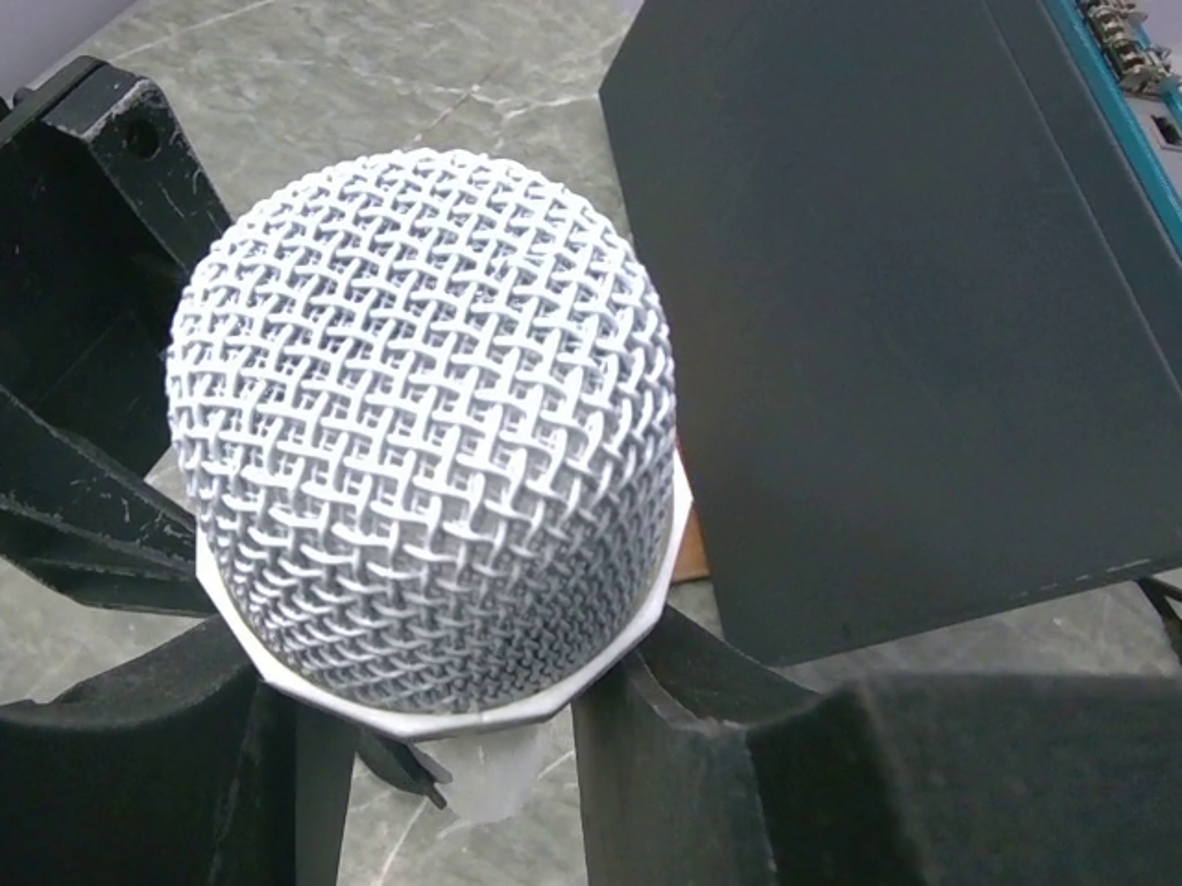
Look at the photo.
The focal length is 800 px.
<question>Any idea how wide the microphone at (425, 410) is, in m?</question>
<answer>0.057</answer>
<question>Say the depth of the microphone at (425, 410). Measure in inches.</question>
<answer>2.6</answer>
